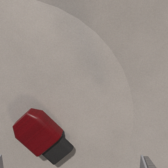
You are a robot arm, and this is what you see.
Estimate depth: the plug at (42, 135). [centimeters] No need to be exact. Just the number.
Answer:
13
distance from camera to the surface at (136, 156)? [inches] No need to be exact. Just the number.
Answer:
6
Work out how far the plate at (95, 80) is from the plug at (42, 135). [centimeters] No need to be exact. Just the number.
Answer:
5
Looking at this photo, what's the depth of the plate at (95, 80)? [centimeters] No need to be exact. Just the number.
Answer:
13
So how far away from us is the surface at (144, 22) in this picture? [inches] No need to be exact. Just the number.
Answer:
5
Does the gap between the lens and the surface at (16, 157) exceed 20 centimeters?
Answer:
Nope.
